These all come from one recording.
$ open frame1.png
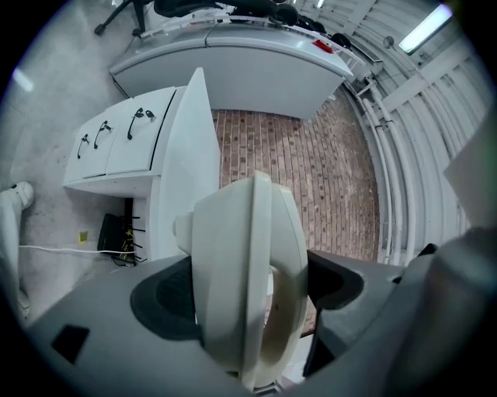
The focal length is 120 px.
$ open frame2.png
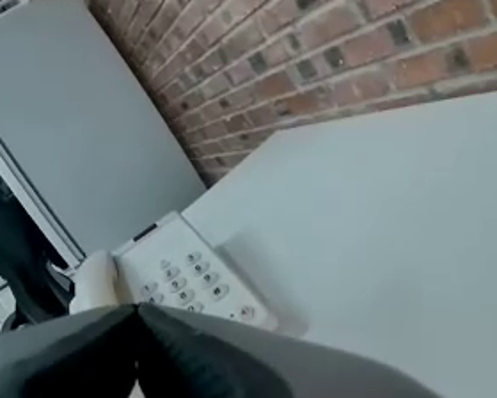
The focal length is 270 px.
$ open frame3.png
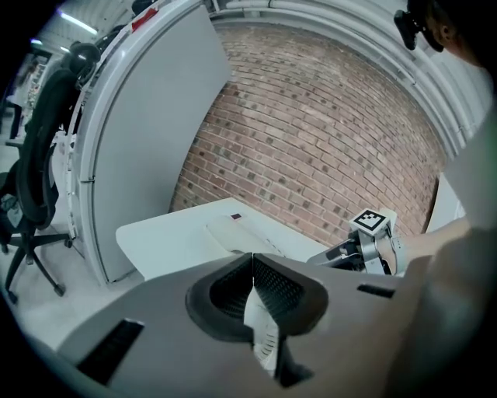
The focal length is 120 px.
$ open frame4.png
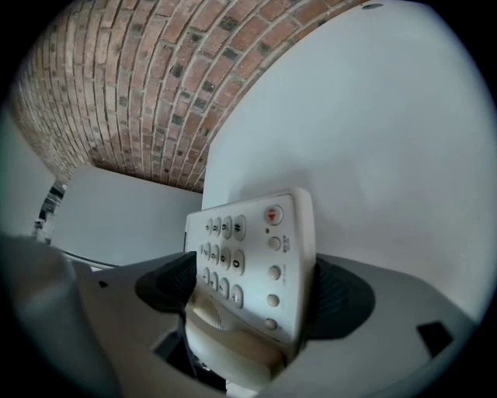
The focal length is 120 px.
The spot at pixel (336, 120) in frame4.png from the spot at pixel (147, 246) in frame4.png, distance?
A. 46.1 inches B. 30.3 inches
B.
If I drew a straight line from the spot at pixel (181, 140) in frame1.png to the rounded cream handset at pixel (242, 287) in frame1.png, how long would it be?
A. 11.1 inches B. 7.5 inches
A.
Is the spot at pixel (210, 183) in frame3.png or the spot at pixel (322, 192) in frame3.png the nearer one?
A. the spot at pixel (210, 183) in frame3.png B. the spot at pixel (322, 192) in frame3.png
B.
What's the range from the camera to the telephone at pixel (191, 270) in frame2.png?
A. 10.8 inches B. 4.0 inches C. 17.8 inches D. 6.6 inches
A.
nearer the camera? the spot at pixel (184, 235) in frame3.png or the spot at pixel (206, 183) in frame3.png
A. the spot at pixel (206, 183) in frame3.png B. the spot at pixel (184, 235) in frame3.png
B.
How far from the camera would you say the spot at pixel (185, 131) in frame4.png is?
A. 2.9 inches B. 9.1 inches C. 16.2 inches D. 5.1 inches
C.
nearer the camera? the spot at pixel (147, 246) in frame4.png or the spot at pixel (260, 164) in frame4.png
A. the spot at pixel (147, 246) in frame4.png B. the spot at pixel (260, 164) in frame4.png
B.
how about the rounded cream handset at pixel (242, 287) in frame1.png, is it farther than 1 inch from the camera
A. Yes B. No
A.
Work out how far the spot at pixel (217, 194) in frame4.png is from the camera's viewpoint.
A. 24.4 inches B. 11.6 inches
B.
